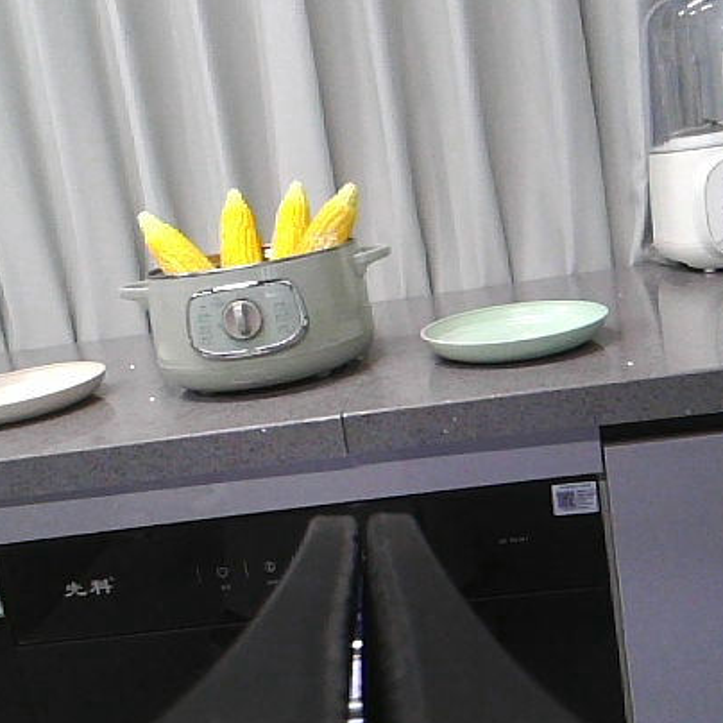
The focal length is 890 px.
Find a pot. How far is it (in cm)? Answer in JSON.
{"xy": [289, 319], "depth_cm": 89.7}
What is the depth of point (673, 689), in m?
0.860
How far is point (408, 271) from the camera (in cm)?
141.8
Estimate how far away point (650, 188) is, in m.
1.292
